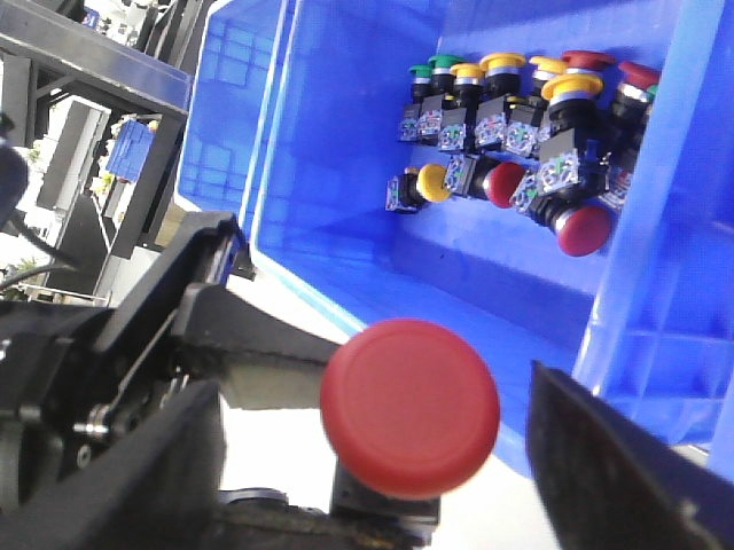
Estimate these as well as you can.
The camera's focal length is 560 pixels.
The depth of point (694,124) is 8 inches.
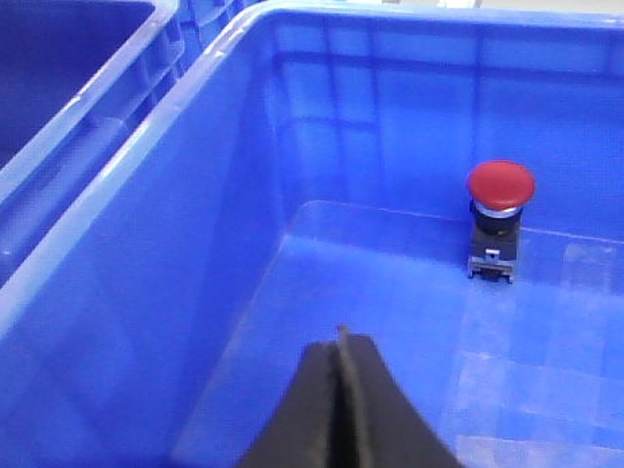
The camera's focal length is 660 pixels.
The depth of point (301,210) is 18 inches.
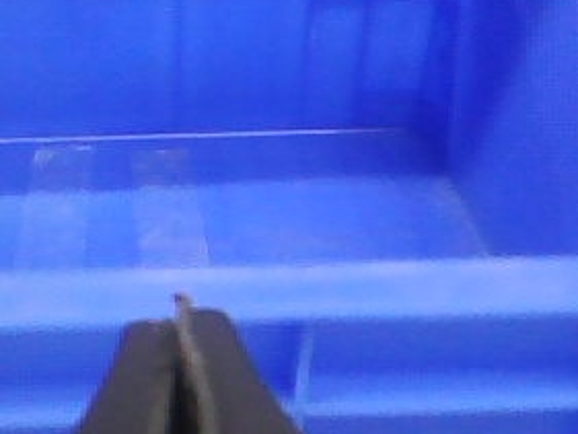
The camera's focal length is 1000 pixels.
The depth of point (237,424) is 4 inches.
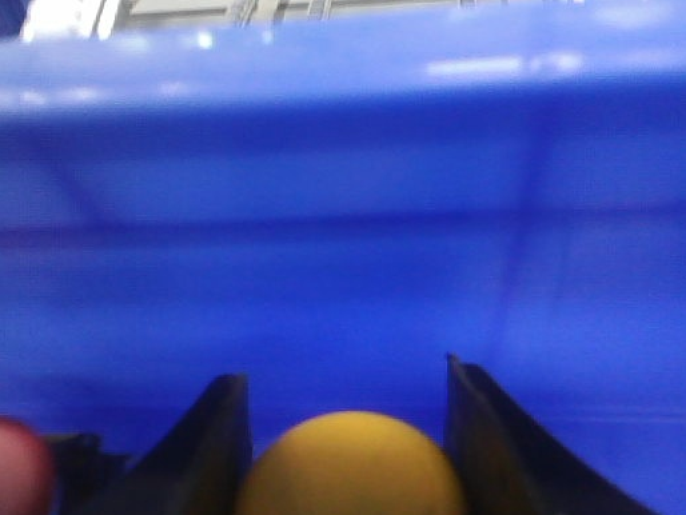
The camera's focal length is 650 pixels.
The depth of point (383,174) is 4 inches.
